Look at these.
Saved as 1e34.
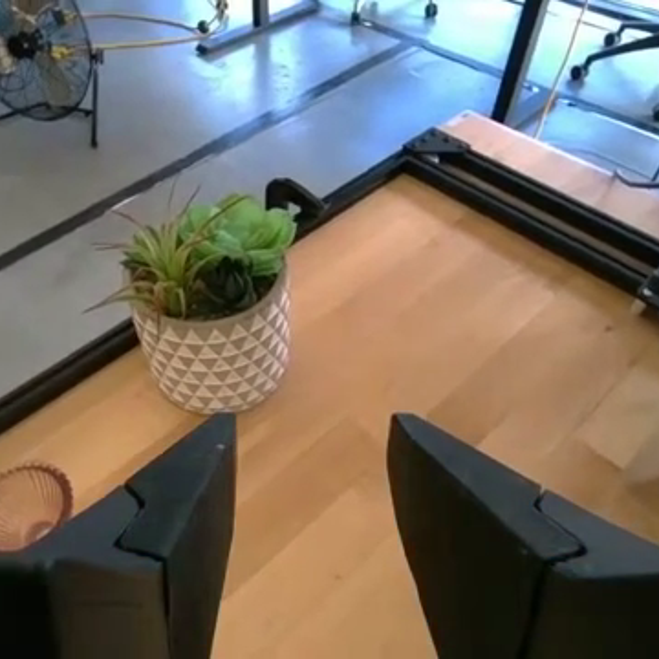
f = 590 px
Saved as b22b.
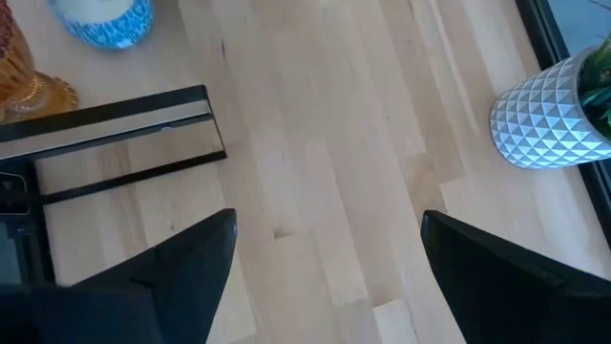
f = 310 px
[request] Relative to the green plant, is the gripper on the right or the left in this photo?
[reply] left
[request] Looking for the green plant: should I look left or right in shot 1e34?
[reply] left
